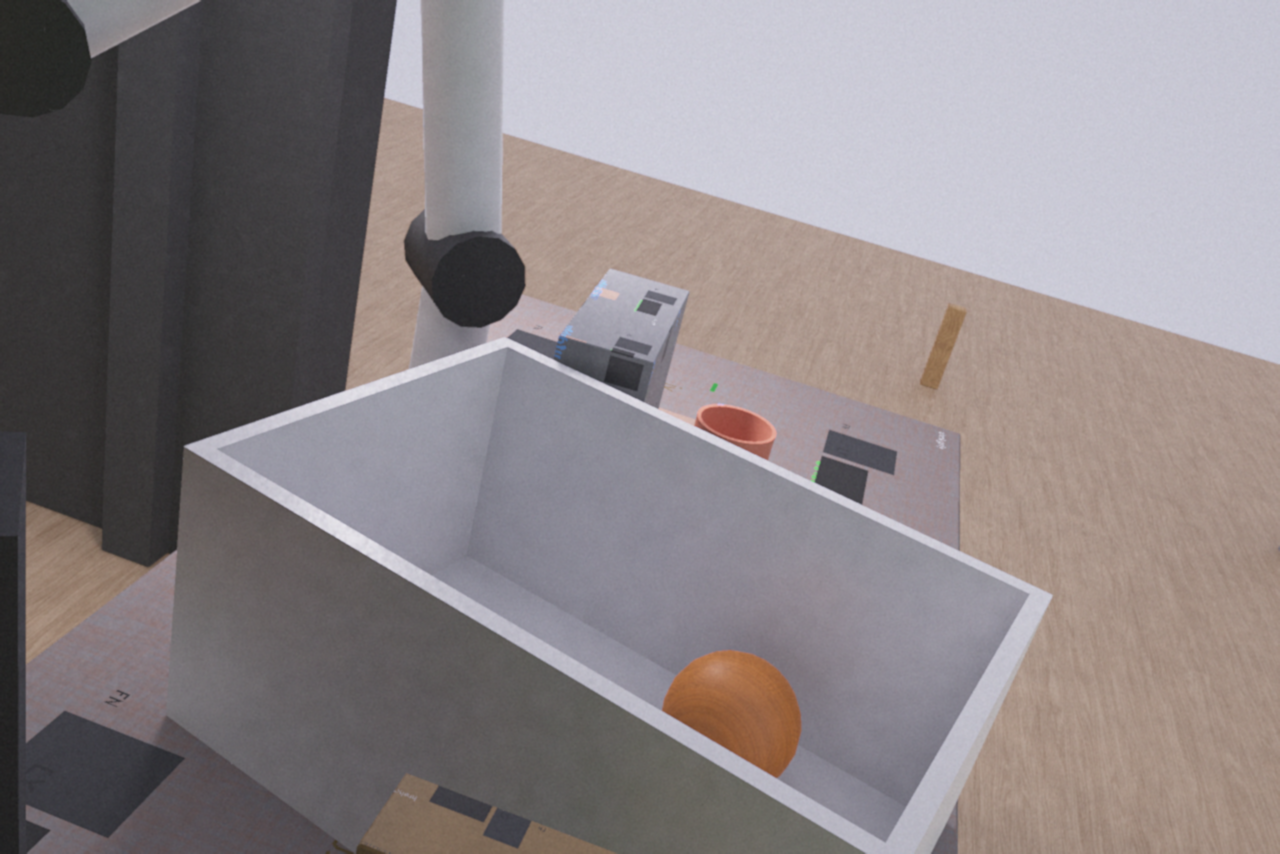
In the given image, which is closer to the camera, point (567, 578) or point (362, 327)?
point (567, 578)

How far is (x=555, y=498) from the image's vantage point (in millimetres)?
775

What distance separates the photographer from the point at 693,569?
0.733 metres

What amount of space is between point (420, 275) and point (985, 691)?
562mm

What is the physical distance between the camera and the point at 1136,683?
7.478 ft

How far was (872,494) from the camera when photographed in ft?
3.555

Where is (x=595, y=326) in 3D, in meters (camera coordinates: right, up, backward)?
(-0.030, 0.068, -0.782)

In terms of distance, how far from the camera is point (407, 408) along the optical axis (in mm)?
691

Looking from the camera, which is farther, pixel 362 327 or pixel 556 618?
pixel 362 327

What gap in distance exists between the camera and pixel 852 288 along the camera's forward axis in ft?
14.065

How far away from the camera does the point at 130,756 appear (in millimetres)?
601

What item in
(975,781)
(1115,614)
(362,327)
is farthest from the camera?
(362,327)

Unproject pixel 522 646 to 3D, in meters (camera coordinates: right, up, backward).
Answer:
(-0.049, -0.092, -0.482)

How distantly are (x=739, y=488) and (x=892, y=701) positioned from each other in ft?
0.511

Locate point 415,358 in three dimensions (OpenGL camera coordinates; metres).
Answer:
(-0.186, 0.057, -0.951)

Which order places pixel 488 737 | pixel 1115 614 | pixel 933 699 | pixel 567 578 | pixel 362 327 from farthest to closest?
pixel 362 327 > pixel 1115 614 > pixel 567 578 > pixel 933 699 > pixel 488 737

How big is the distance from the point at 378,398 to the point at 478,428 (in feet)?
0.392

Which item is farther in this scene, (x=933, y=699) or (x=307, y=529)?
(x=933, y=699)

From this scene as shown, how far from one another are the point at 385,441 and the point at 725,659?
23.8 centimetres

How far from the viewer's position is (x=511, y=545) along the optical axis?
2.648 feet

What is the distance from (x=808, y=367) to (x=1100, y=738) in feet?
5.174

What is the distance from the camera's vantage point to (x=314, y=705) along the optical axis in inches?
22.16

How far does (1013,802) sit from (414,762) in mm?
1577
